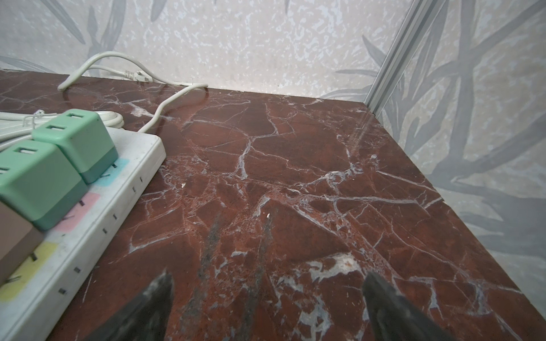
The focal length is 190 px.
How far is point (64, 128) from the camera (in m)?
0.15
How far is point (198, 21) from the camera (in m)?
0.35
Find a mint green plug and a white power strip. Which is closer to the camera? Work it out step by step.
Mint green plug: at (76, 130), depth ≈ 15.2 cm
White power strip: at (38, 291), depth ≈ 11.9 cm
Comparison: 11.9 < 15.2
Answer: white power strip
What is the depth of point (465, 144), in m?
0.29
